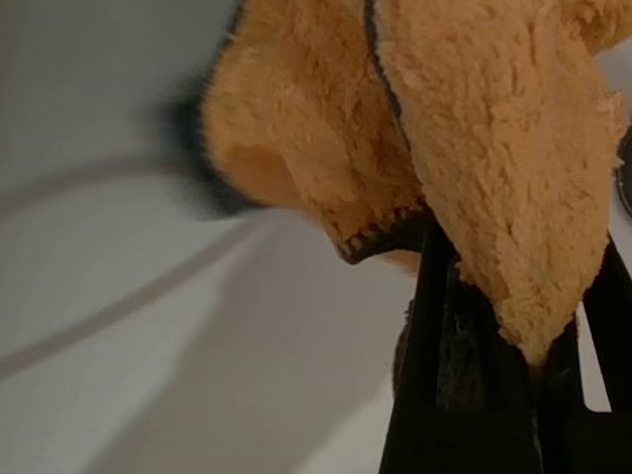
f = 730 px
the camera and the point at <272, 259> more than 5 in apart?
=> yes
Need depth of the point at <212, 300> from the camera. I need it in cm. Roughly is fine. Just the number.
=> 28
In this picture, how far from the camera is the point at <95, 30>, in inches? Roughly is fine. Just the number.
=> 10
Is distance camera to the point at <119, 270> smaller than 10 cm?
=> no
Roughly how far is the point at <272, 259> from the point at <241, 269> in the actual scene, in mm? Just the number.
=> 12
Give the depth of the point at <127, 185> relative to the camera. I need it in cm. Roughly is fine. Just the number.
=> 26
